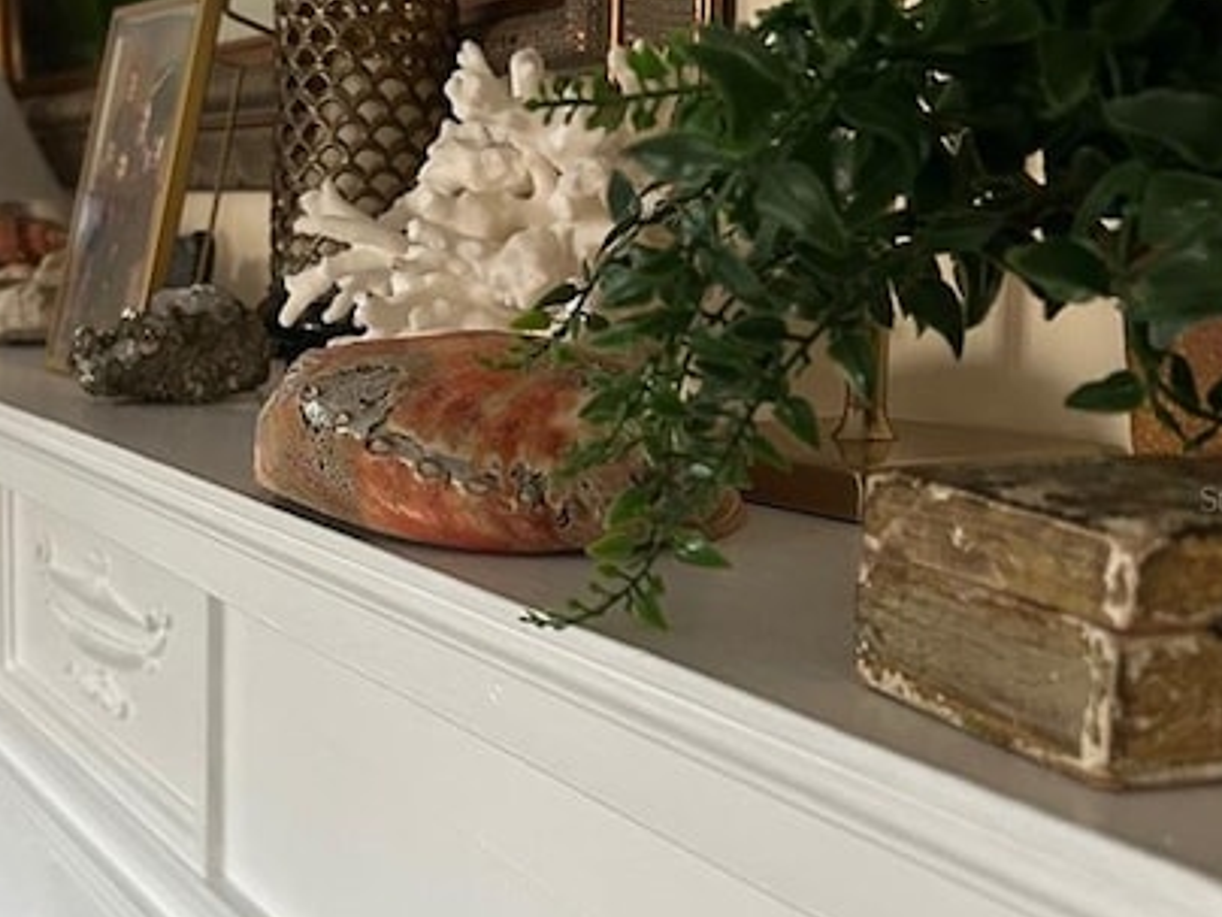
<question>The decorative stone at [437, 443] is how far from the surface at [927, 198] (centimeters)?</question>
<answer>24.1</answer>
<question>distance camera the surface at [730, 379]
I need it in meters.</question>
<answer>0.983</answer>
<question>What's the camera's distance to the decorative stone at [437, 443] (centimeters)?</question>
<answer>113.5</answer>
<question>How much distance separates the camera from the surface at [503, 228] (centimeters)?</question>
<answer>126.2</answer>
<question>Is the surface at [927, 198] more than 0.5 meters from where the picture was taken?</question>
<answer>Yes.</answer>
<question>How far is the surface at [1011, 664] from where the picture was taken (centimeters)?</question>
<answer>95.1</answer>
